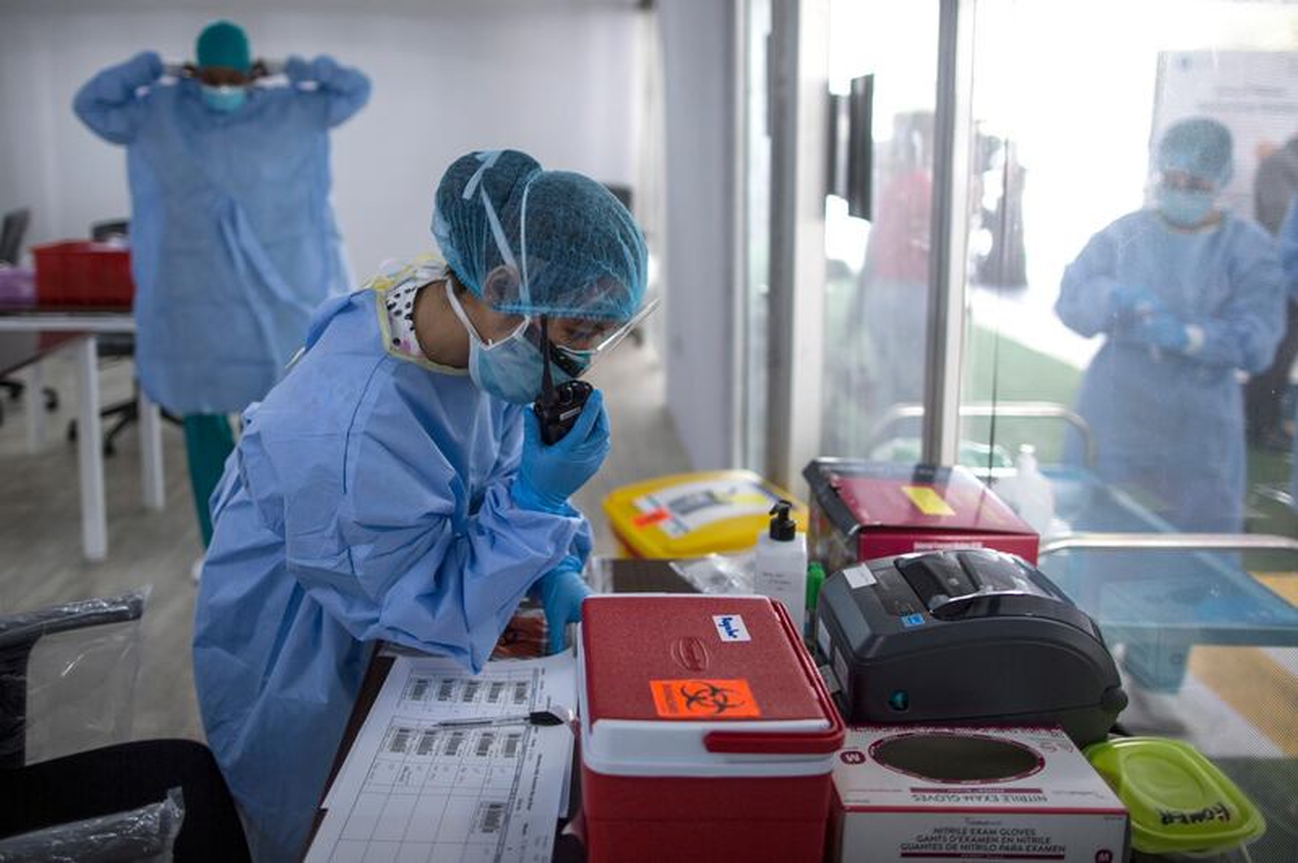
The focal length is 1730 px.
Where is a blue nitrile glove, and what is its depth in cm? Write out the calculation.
Location: (560, 459)
Opposite edges: (521, 506), (602, 393)
Size in the image = √((602 - 521)² + (506 - 393)²) = 139 px
True size ≈ 13.0 cm
Depth = focal length · true size / size in the image = 1730 · 13.0 / 139 = 161.8 cm
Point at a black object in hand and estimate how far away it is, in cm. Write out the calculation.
Location: (557, 396)
Opposite edges: (544, 315), (560, 438)
Size in the image = √((560 - 544)² + (438 - 315)²) = 124 px
True size ≈ 11.5 cm
Depth = focal length · true size / size in the image = 1730 · 11.5 / 124 = 160.4 cm
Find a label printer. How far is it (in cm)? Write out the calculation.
Location: (966, 644)
Opposite edges: (816, 615), (1118, 680)
Size in the image = √((1118 - 816)² + (680 - 615)²) = 309 px
True size ≈ 25.6 cm
Depth = focal length · true size / size in the image = 1730 · 25.6 / 309 = 143.3 cm
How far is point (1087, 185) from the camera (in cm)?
180.6
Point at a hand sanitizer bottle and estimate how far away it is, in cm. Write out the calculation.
Location: (782, 563)
Opposite edges: (776, 503), (799, 633)
Size in the image = √((799 - 776)² + (633 - 503)²) = 132 px
True size ≈ 12.9 cm
Depth = focal length · true size / size in the image = 1730 · 12.9 / 132 = 169.1 cm
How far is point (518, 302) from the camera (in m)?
1.563
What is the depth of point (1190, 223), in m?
1.669
